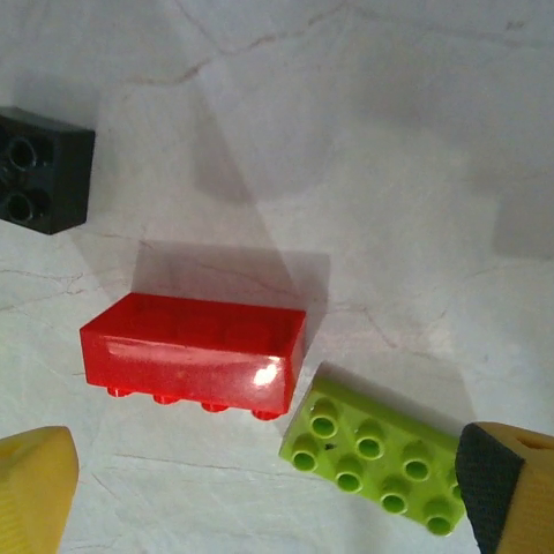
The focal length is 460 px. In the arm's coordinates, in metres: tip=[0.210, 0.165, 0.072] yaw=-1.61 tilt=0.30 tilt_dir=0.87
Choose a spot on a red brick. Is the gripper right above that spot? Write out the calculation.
Red brick: pixel (194, 352)
Going straight down, the gripper lands at: (294, 374)
Gap right in the image ≈ -0.027 m
Gap up in the image ≈ 0.005 m
Image right, in the arm's axes = (cos(yaw), sin(yaw)) = (cos(-1.61), sin(-1.61)) = (-0.039, -0.999)
Image up, in the arm's axes = (-sin(yaw), cos(yaw)) = (0.999, -0.039)
Move = gap right × image right + gap up × image up = -0.027 × (-0.039, -0.999) + 0.005 × (0.999, -0.039) = (0.006, 0.027) m
Goal = tip + move = (0.210, 0.165) + (0.006, 0.027) = (0.216, 0.192) m
Distance to move = √(0.006² + 0.027²) = 0.028 m
Lined up (within 0.02 m)? 0.028 ≥ 0.02, so no
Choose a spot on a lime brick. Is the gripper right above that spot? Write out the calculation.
Lime brick: pixel (376, 450)
Going straight down, the gripper lands at: (294, 374)
Gap right in the image ≈ 0.024 m
Gap up in the image ≈ -0.034 m
Image right, in the arm's axes = (cos(yaw), sin(yaw)) = (cos(-1.61), sin(-1.61)) = (-0.039, -0.999)
Image up, in the arm's axes = (-sin(yaw), cos(yaw)) = (0.999, -0.039)
Move = gap right × image right + gap up × image up = 0.024 × (-0.039, -0.999) + (-0.034) × (0.999, -0.039) = (-0.035, -0.023) m
Goal = tip + move = (0.210, 0.165) + (-0.035, -0.023) = (0.175, 0.142) m
Distance to move = √((-0.035)² + (-0.023)²) = 0.042 m
Lined up (within 0.02 m)? 0.042 ≥ 0.02, so no
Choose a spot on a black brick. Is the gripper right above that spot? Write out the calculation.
Black brick: pixel (25, 167)
Going straight down, the gripper lands at: (294, 374)
Gap right in the image ≈ -0.078 m
Gap up in the image ≈ 0.056 m
Image right, in the arm's axes = (cos(yaw), sin(yaw)) = (cos(-1.61), sin(-1.61)) = (-0.039, -0.999)
Image up, in the arm's axes = (-sin(yaw), cos(yaw)) = (0.999, -0.039)
Move = gap right × image right + gap up × image up = -0.078 × (-0.039, -0.999) + 0.056 × (0.999, -0.039) = (0.059, 0.076) m
Goal = tip + move = (0.210, 0.165) + (0.059, 0.076) = (0.269, 0.241) m
Distance to move = √(0.059² + 0.076²) = 0.096 m
Lined up (within 0.02 m)? 0.096 ≥ 0.02, so no
